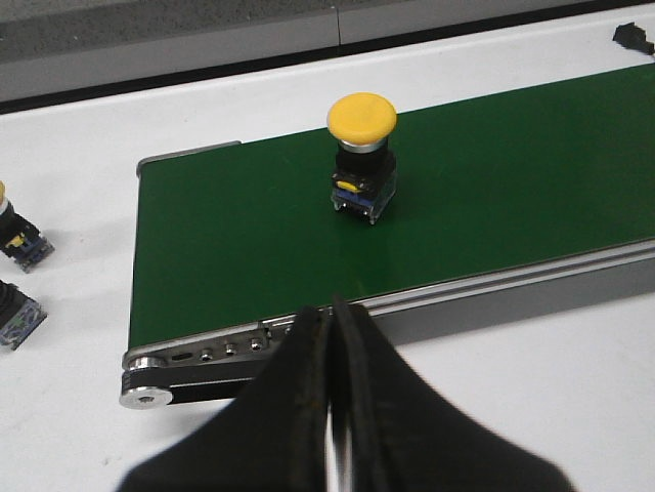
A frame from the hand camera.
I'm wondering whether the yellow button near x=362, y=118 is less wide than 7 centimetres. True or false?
true
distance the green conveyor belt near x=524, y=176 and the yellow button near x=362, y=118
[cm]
approximately 13 centimetres
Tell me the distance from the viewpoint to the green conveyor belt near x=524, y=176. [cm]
approximately 33 centimetres
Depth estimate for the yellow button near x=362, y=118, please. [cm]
approximately 26 centimetres
